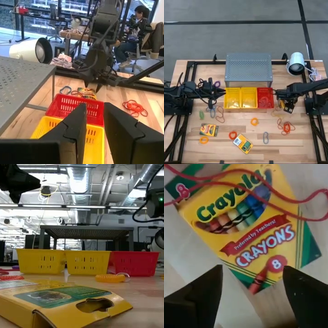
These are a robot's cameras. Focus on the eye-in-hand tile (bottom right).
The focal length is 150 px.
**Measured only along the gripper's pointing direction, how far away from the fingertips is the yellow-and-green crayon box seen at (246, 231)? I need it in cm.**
1 cm

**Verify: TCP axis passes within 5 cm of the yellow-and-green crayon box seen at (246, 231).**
yes

